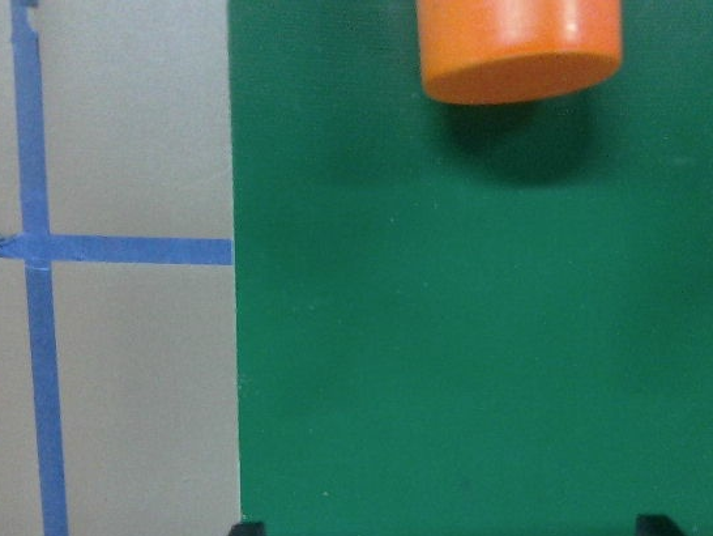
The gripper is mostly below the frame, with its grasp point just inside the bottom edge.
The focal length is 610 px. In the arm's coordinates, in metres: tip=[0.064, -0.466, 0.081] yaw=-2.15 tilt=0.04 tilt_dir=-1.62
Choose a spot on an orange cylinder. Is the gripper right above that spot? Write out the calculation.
Orange cylinder: at (487, 51)
Where the gripper would land: (441, 508)
Offset right in the picture ≈ 0.008 m
Offset up in the picture ≈ 0.113 m
Picture right, in the arm's axes = (cos(yaw), sin(yaw)) = (cos(-2.15), sin(-2.15)) = (-0.547, -0.837)
Picture up, in the arm's axes = (-sin(yaw), cos(yaw)) = (0.837, -0.547)
Move = offset right · picture right + offset up · picture up = 0.008 · (-0.547, -0.837) + 0.113 · (0.837, -0.547) = (0.090, -0.069) m
Target = tip + move = (0.064, -0.466) + (0.090, -0.069) = (0.154, -0.535) m
Distance to move = √(0.090² + (-0.069)²) = 0.113 m
Lined up (within 0.02 m)? 0.113 ≥ 0.02, so no
